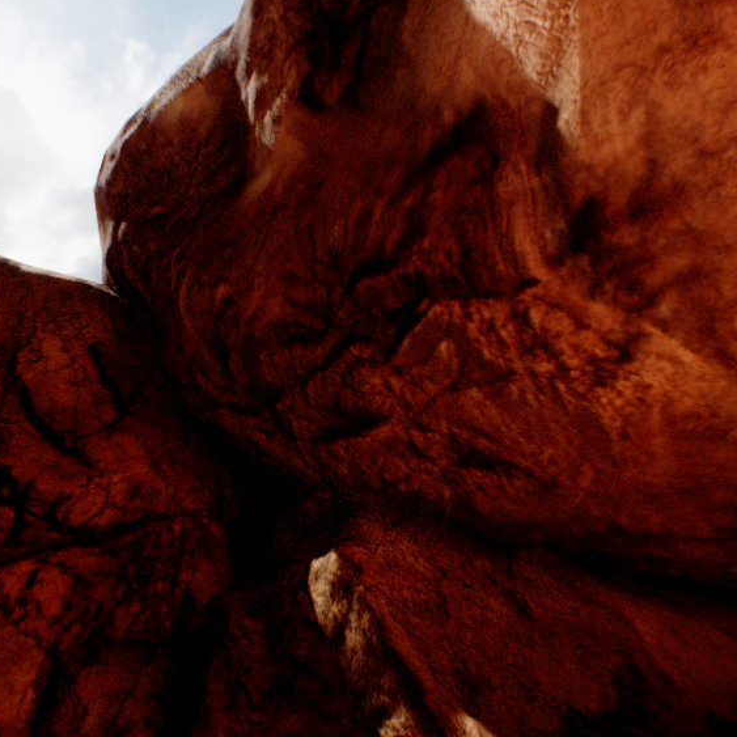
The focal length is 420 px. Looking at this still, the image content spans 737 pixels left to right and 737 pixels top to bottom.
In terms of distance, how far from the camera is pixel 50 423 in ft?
28.2

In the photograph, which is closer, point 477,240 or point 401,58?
point 477,240

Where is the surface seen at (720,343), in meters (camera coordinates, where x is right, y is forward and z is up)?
(3.60, 4.37, 0.25)

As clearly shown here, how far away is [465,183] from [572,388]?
314 cm

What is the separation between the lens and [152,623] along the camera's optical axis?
755cm

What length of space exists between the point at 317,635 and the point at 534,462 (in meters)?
4.04

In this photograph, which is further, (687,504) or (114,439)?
(114,439)

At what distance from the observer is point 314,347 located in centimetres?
750

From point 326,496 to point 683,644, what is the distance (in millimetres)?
5970

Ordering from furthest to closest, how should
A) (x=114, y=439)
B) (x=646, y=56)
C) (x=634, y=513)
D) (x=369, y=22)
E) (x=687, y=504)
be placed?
(x=114, y=439) > (x=369, y=22) > (x=634, y=513) > (x=687, y=504) > (x=646, y=56)

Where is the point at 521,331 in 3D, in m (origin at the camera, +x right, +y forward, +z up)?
(1.93, 5.35, 0.46)

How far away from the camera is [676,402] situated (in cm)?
492

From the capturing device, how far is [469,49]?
18.2 ft

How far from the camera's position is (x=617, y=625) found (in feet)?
20.0

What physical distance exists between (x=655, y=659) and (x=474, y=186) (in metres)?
6.81

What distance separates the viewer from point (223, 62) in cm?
861

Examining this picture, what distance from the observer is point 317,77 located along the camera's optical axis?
22.9 ft

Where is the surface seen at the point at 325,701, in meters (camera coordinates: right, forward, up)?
(-0.59, 5.63, -4.50)

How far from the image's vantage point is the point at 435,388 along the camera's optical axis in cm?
630

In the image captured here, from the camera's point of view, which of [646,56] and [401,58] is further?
[401,58]

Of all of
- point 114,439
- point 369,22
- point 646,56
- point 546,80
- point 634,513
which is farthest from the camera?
point 114,439

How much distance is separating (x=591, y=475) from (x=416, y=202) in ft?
15.1

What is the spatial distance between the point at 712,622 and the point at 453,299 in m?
6.44
